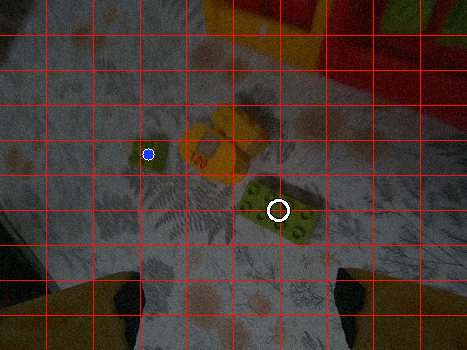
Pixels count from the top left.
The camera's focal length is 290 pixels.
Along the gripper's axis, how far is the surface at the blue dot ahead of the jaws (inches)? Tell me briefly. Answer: 8.1in from the fingertips.
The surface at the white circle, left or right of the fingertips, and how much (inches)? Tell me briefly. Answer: Something like 1.4in to the right.
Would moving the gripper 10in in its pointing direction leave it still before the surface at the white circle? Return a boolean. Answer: false
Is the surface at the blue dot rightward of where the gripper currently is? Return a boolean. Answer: false
